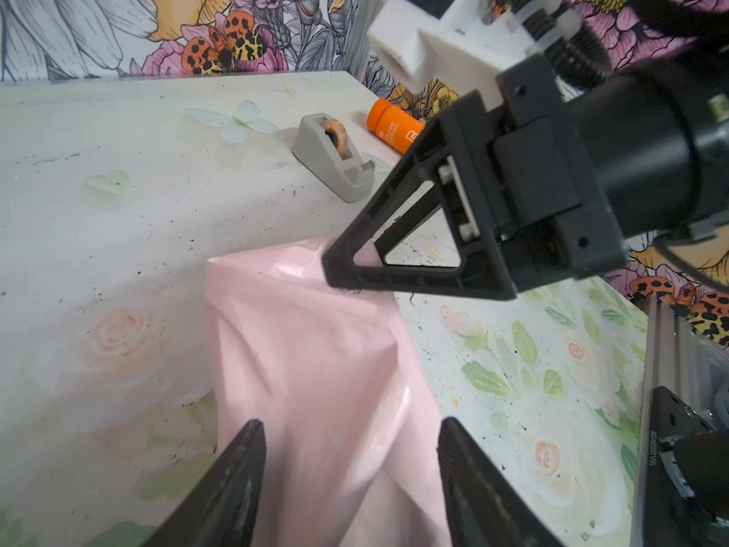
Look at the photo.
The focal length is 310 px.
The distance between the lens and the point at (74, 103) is 13.1 inches.
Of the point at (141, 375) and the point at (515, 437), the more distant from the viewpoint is the point at (515, 437).
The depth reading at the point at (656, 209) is 4.4 inches.
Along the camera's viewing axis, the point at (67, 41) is 13.9 inches out.
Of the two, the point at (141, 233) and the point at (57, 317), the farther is the point at (141, 233).
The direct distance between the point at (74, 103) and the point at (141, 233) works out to 8.1 inches.
